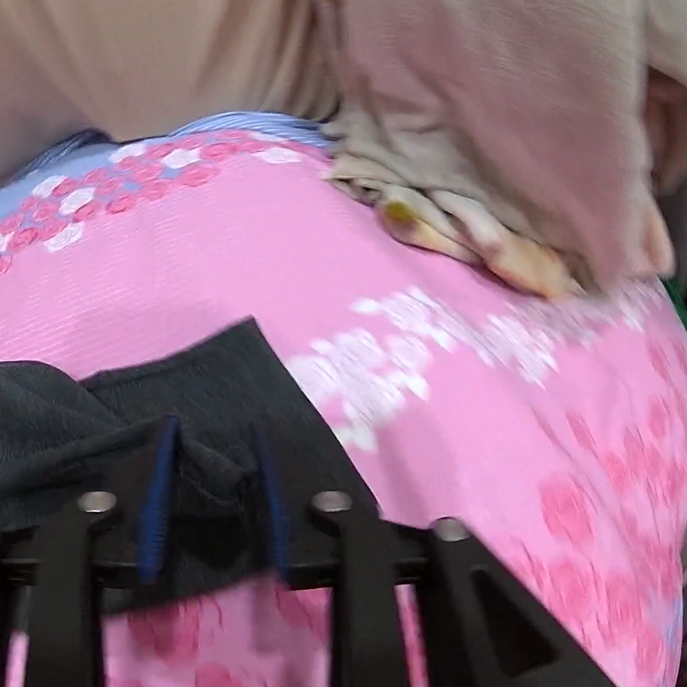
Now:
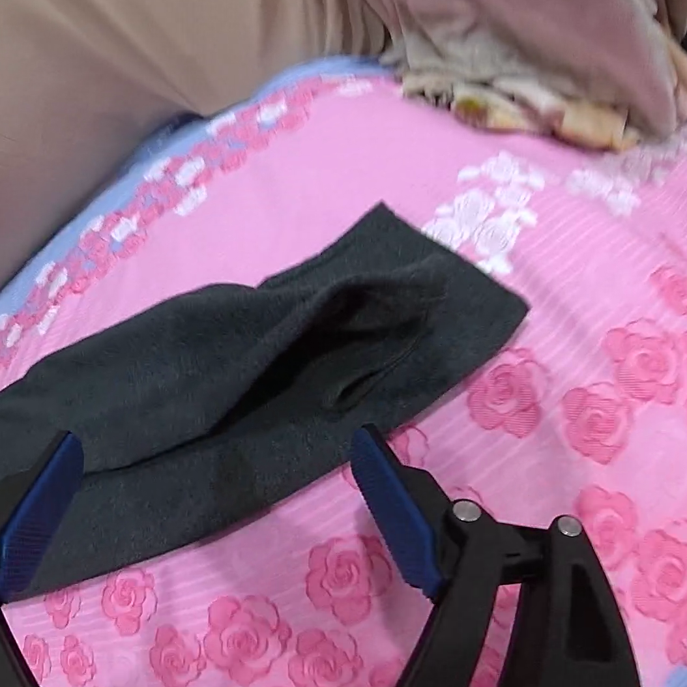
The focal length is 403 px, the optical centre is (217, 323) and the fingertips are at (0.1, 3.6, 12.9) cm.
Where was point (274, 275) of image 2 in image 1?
[109, 371]
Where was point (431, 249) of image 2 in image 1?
[287, 393]
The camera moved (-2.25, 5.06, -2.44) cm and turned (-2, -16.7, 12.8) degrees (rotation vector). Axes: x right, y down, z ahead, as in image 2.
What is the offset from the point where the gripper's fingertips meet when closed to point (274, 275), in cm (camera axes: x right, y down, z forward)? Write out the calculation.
Same point in image 1: (109, 371)
Lens distortion: small
Without the rotation = (109, 371) rotated by (2, 16.7, -12.8) degrees = (239, 365)
Shift in y = 365 − 275 = 90 px
Pixels from centre = 365 − 323 = 42 px
Depth = (focal length × move down − pixels from centre × move ahead) / shift = (403 × 5.06 − 42 × (-2.44)) / 90 = (2039.18 − (-102.48)) / 90 = 2141.66 / 90 = 23.8 cm
Right of the camera = (x − centre x) × depth / focal length = (274 − 217) × 23.8 / 403 = 3.4 cm
Down from the camera = (y − centre y) × depth / focal length = (275 − 323) × 23.8 / 403 = -2.8 cm
From the fingertips = (right, down, depth) − fingertips = (3.4, -2.8, 23.8) − (0.1, 3.6, 12.9) = (3.3, -6.4, 10.9) cm
Between the fingers? no
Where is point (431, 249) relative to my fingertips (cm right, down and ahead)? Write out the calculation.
Same point in image 1: (287, 393)
Lens distortion: too large to triangulate
Depth by eye ≈ 18.3 cm
Right of the camera ≈ 11.0 cm
Down from the camera ≈ -3.8 cm
From the fingertips = (right, down, depth) − fingertips = (11.0, -3.8, 18.3) − (0.1, 3.6, 12.9) = (10.9, -7.4, 5.4) cm
Between the fingers? no
